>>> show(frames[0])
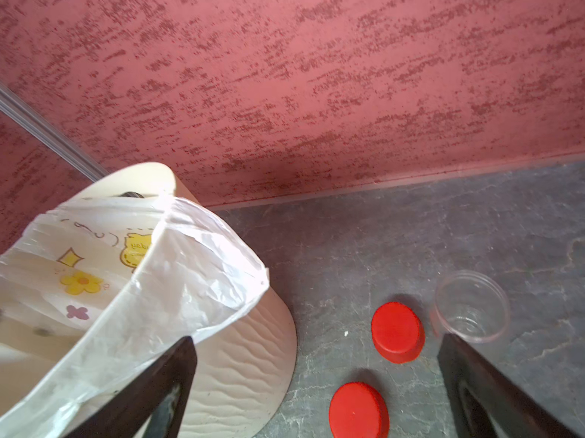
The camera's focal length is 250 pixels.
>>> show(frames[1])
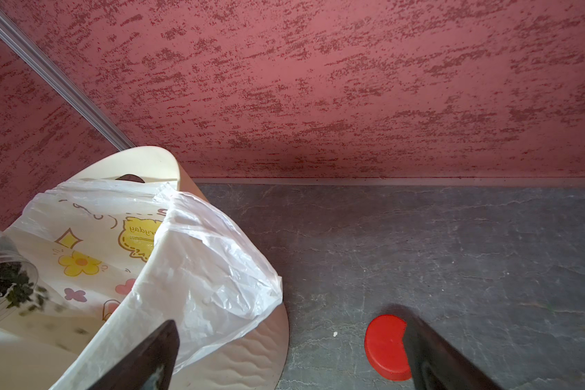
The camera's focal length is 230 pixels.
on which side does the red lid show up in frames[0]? right
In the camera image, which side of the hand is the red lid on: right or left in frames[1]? right
